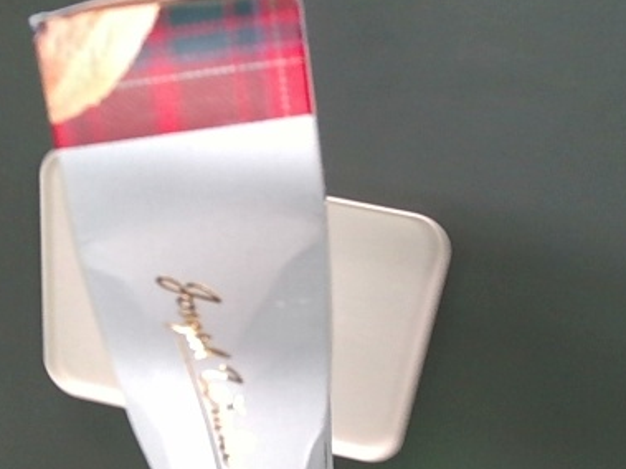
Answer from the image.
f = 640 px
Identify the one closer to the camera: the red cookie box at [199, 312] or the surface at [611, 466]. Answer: Pretty sure it's the red cookie box at [199, 312].
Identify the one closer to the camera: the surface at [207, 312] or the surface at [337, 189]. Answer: Pretty sure it's the surface at [207, 312].
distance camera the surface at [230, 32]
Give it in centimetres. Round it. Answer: I'd estimate 10 centimetres.
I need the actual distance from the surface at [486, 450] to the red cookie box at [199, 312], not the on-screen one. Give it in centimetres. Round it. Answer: Looks like 57 centimetres.
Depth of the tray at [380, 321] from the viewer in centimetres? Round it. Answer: I'd estimate 58 centimetres.
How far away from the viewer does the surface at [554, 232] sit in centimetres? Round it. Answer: It's roughly 54 centimetres from the lens.
